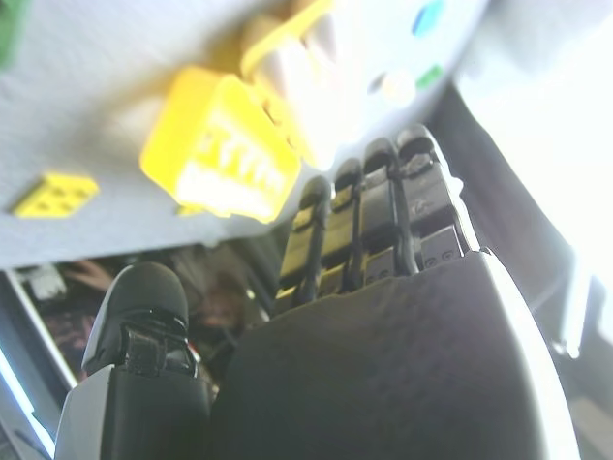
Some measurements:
What's the z-distance of pixel (3, 85) from the camera? Roughly is fine.
Answer:
about 16 centimetres
What's the z-distance of pixel (26, 87) from the camera? Roughly is fine.
Answer:
about 17 centimetres
What's the z-distance of pixel (86, 137) from the camera? Roughly is fine.
Answer:
about 22 centimetres
What's the z-distance of pixel (255, 17) from the camera? Roughly is fine.
Answer:
about 21 centimetres
What's the z-distance of pixel (127, 154) from the camera? Roughly is fine.
Answer:
about 25 centimetres
What's the z-distance of pixel (0, 63) from the camera? Roughly is fine.
Answer:
about 14 centimetres
i need the depth for pixel (4, 204)
Roughly is fine.
Answer:
about 22 centimetres
